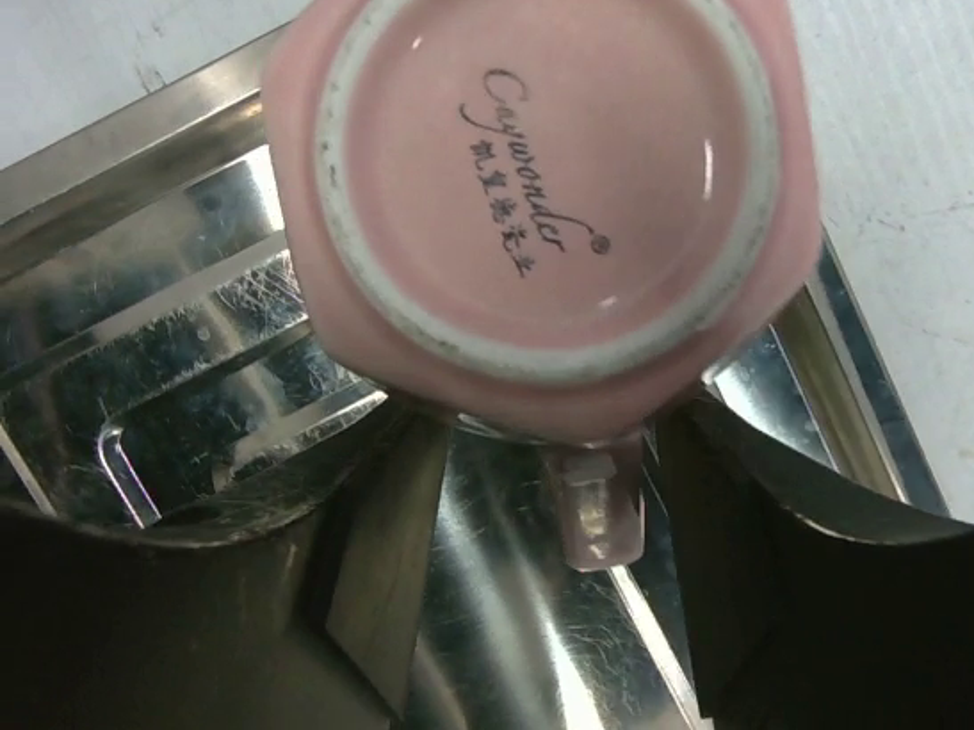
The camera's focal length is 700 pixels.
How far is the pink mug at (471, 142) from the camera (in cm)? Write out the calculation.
Real size ~ 6.3 cm
Edges: (287, 30), (766, 322)
Size in the image = sqrt((766 - 287)**2 + (322 - 30)**2) = 561 px
Depth = focal length * real size / size in the image = 700 * 6.3 / 561 = 7.9 cm
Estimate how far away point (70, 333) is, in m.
0.18
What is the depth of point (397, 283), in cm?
7.6
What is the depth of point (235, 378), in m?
0.18
